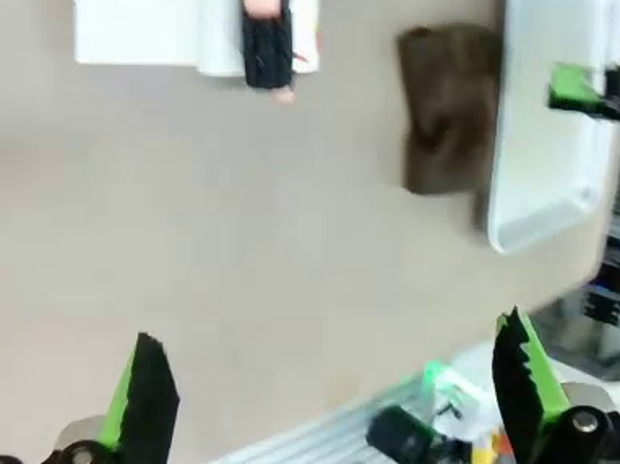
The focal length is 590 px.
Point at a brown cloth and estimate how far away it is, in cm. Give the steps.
Pixel: (450, 60)
Edge pixels: (449, 25), (449, 192)
Apparent span = 192 − 25 = 167 px
True span ≈ 15.7 cm
Depth = focal length × true span ÷ apparent span = 590 × 15.7 ÷ 167 = 55.5 cm
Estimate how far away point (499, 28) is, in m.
0.595
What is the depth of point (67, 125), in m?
0.340
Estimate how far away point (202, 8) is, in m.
0.291
